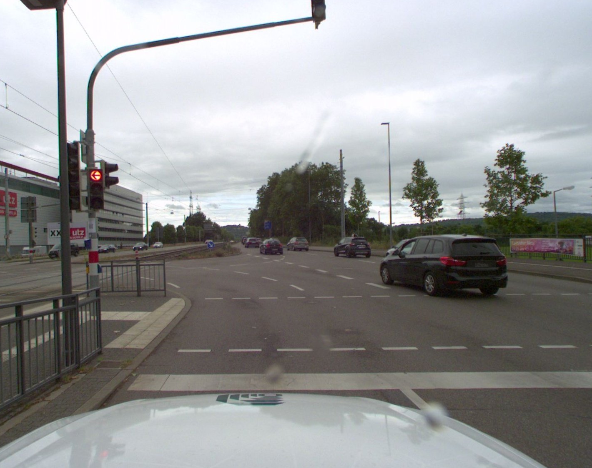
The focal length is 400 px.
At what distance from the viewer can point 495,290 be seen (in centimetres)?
1122

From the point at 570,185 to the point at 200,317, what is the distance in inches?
1159

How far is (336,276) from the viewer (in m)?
16.8

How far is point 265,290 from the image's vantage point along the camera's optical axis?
1219 cm

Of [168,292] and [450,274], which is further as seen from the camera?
[168,292]

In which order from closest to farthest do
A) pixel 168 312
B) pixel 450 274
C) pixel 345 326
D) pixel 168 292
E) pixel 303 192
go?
pixel 345 326 → pixel 168 312 → pixel 450 274 → pixel 168 292 → pixel 303 192

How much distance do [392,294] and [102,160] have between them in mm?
8044

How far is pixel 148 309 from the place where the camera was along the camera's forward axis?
28.3ft

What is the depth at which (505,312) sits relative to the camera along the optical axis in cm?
879

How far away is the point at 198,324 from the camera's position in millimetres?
7385

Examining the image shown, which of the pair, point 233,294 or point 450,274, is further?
point 233,294

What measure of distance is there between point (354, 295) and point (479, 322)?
3747mm

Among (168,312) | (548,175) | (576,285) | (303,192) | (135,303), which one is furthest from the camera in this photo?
(303,192)

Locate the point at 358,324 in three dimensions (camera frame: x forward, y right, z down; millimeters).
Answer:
(7500, 1083, 1614)

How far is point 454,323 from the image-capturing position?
757 centimetres

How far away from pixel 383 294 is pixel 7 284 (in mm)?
13674

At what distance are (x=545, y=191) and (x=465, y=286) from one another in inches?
760

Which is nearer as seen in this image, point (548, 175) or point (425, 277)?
point (425, 277)

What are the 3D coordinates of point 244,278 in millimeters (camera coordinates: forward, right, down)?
(15903, -2137, 1743)

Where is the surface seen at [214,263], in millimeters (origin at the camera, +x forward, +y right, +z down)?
(25365, -5311, 1878)

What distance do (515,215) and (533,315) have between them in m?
19.8

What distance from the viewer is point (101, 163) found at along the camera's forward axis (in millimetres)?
7856

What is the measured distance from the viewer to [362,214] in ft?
159
